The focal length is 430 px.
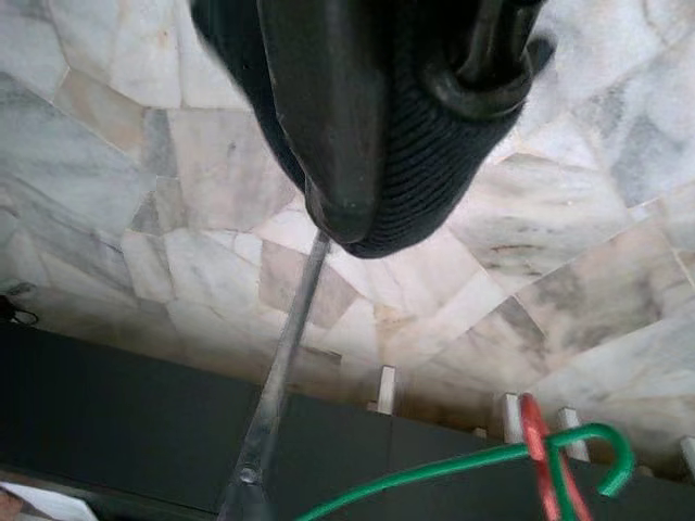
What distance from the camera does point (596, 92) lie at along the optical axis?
0.72m

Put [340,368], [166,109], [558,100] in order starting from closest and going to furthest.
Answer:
[558,100], [166,109], [340,368]

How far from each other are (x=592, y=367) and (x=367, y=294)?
25.71 inches

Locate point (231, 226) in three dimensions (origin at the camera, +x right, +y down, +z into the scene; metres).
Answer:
(-0.279, -0.101, 1.063)

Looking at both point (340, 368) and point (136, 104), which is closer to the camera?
point (136, 104)

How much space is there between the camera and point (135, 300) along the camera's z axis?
4.309 ft

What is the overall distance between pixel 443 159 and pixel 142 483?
107.0 centimetres

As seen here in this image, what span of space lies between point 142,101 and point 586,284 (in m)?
1.04

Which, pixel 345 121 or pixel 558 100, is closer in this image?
pixel 345 121

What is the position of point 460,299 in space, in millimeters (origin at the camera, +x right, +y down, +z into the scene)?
(283, 78, 1097)

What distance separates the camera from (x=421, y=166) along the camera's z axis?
7.0 centimetres

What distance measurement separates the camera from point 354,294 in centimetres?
114.1

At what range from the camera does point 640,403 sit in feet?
4.16

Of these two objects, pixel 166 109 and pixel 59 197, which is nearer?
pixel 166 109

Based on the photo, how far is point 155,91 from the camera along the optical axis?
87.2 cm

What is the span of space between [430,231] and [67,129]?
1.11 metres

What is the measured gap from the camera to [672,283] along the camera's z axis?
96.9 cm

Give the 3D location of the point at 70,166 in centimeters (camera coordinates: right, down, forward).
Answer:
(-64.7, -23.7, 102.2)

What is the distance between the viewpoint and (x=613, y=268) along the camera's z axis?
965 millimetres

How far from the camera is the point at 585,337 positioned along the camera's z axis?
112.2 centimetres

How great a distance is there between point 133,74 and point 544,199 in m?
0.85

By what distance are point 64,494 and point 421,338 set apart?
35.47 inches

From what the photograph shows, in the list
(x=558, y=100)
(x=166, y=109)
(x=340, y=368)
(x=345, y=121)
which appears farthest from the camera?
(x=340, y=368)
